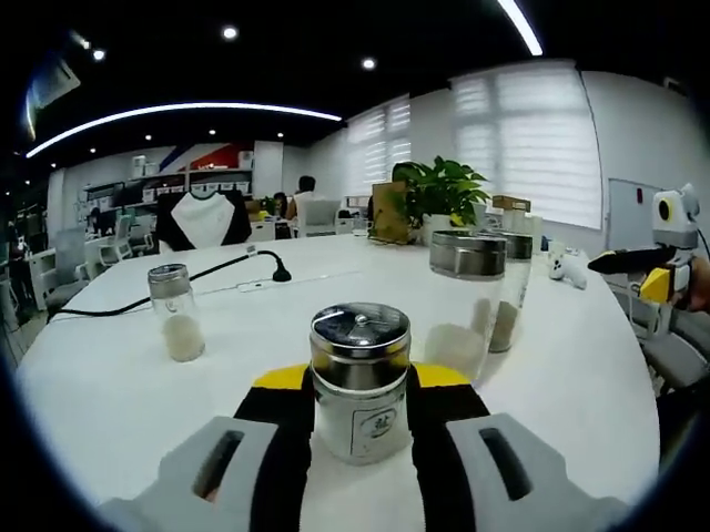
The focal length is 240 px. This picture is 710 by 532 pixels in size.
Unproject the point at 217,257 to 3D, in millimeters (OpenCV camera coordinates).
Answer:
(-443, -16, 616)

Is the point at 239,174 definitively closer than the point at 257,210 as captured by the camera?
No

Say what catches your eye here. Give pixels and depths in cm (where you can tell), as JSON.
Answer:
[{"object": "black cable", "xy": [131, 306]}, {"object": "potted plant", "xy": [440, 197], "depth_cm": 77.1}]

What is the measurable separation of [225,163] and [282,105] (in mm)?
2036

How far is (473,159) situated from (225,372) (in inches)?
106.45

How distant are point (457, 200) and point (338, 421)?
83.7 cm

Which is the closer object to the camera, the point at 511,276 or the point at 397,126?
the point at 511,276

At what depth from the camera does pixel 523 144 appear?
168.0 centimetres

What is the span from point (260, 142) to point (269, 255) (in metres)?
4.835

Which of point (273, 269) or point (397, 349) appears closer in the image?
point (397, 349)

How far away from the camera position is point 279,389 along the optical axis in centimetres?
7.7

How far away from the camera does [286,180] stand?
16.209 ft

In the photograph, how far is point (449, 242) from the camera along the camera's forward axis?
13.4cm

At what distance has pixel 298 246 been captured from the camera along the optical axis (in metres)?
0.824

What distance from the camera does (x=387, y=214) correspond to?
36.37 inches

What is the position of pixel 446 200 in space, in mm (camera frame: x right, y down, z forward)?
(299, -225, 777)

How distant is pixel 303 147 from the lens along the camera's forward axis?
5.052 m

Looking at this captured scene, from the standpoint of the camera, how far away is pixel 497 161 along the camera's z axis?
6.394 feet
